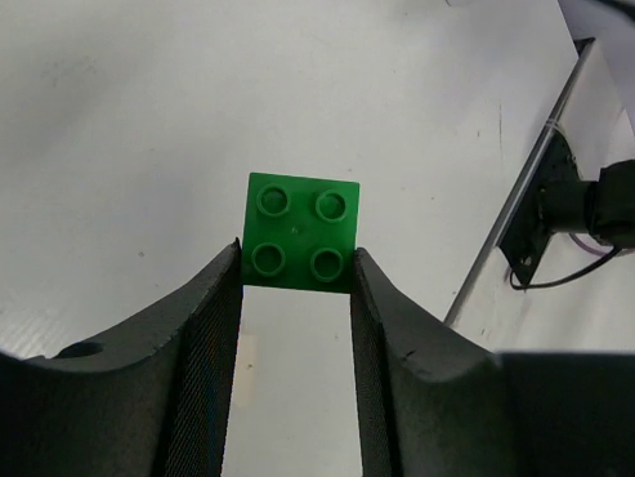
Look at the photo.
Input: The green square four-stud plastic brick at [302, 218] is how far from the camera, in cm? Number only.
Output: 14.1
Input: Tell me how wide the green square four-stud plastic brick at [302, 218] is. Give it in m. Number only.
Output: 0.030
